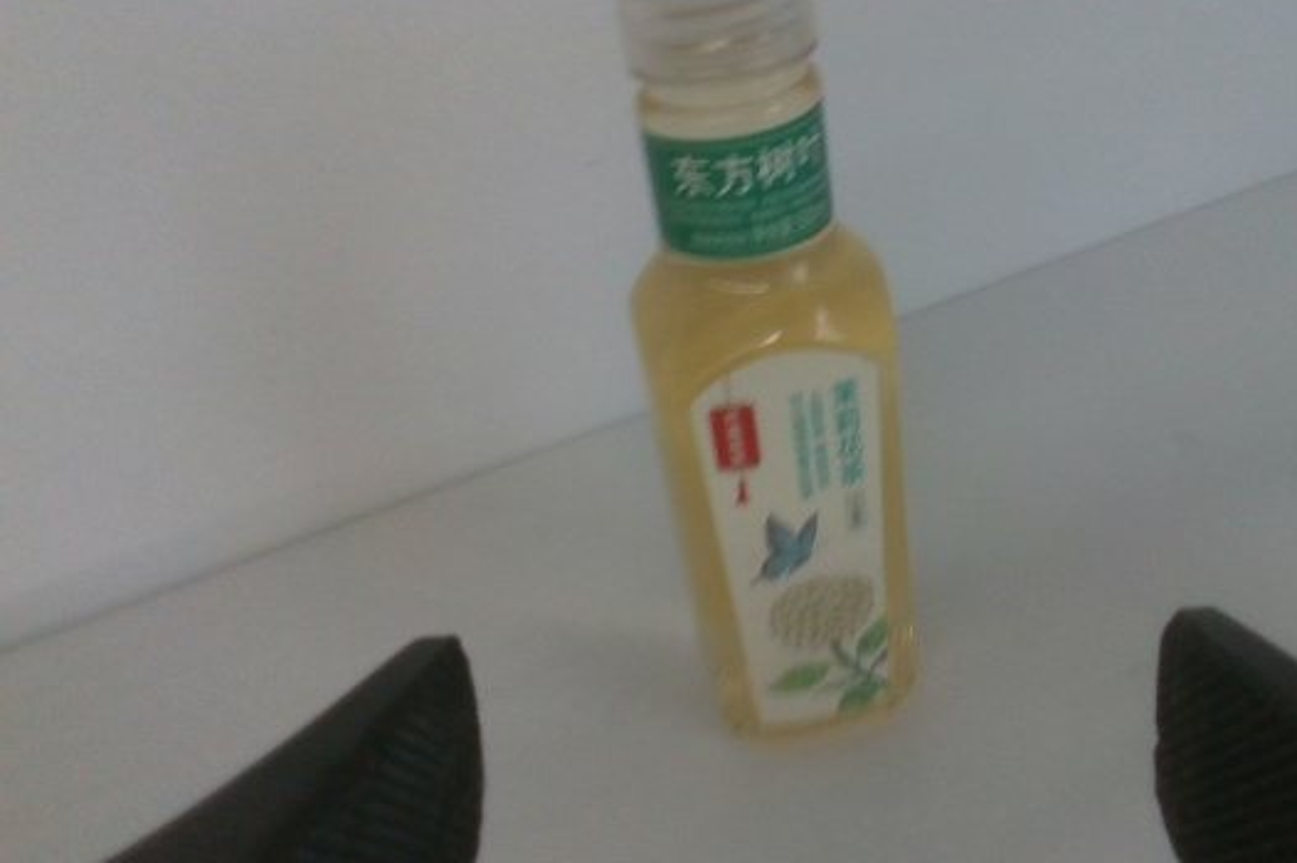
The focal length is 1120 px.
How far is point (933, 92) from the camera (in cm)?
44.5
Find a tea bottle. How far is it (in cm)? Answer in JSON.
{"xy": [777, 469], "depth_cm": 26.6}
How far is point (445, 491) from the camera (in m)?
0.45
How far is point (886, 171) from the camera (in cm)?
45.3
